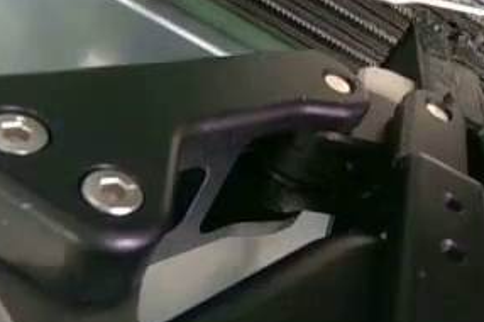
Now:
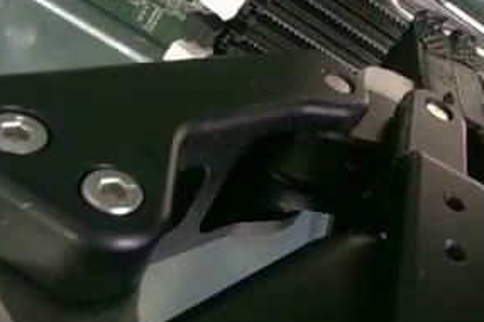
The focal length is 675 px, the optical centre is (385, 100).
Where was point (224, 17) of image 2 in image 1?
out of view
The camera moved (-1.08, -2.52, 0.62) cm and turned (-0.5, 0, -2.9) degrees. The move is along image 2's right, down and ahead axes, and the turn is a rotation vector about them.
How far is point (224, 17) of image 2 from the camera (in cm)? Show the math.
In image 1: out of view, so can't triangulate
Estimated depth ≈ 15.7 cm
